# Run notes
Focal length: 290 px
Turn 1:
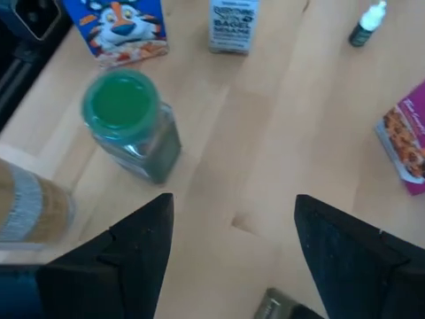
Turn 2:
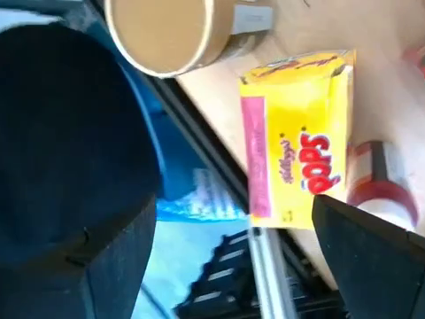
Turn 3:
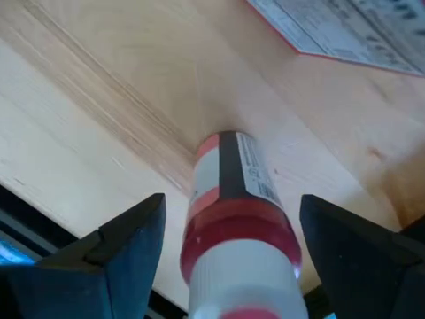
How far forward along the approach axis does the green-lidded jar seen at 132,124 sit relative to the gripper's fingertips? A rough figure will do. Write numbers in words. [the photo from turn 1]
Six centimetres

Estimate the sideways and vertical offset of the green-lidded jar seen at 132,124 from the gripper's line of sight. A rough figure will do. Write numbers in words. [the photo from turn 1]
Left: five centimetres, up: two centimetres

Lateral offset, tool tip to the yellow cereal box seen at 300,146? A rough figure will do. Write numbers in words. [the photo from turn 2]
Right: four centimetres

